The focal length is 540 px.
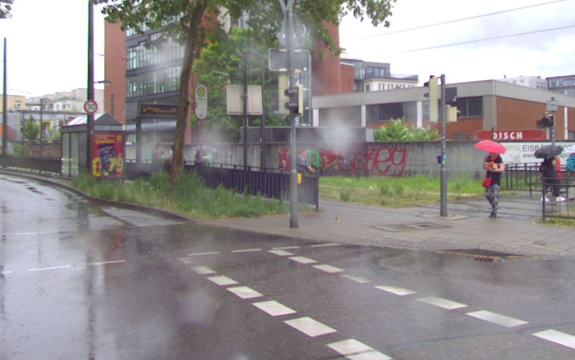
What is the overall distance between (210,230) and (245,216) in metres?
0.89

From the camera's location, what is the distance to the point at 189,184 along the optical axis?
15.6 metres

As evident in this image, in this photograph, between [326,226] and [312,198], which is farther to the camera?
[312,198]

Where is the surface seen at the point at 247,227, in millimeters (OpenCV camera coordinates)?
(-845, 973, 11606)

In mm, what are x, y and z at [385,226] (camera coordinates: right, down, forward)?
(2117, 978, 11646)

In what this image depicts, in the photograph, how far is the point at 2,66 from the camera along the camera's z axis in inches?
1666

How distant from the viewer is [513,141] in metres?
23.4

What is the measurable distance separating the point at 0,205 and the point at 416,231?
13275 mm

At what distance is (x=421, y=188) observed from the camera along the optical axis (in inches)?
859

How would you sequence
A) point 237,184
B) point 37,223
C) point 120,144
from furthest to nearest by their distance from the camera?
point 120,144 → point 237,184 → point 37,223

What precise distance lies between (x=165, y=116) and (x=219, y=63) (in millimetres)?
26100

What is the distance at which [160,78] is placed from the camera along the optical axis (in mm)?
58397

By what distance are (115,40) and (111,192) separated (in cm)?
5074

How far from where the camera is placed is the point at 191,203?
14.6 meters

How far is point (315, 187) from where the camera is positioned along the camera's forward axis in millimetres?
14328

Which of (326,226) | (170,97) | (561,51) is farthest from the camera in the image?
(170,97)

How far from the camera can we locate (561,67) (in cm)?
1821

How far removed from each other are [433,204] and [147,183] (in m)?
9.24

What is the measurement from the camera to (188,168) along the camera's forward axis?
1865 centimetres

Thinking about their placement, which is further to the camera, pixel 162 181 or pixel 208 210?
pixel 162 181

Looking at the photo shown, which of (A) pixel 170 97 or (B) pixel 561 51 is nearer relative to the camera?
(B) pixel 561 51

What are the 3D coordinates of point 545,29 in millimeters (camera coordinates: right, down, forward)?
(9081, -5105, 18264)

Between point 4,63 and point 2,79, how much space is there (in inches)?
49.0
